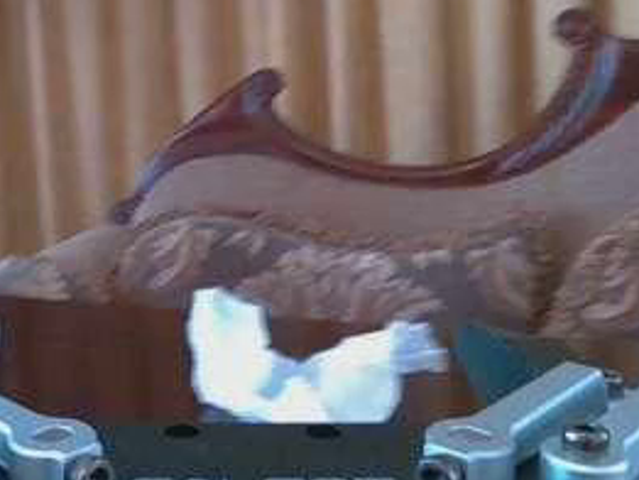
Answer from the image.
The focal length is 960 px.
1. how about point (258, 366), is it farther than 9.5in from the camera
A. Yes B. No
A
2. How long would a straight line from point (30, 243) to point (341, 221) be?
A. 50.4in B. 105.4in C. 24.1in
A
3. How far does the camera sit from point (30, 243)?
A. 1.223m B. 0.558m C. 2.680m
C
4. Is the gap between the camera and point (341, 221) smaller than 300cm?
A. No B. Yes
B
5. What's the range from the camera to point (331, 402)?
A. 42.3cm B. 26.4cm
A
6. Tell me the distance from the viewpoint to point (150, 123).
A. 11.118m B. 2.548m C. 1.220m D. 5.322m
B
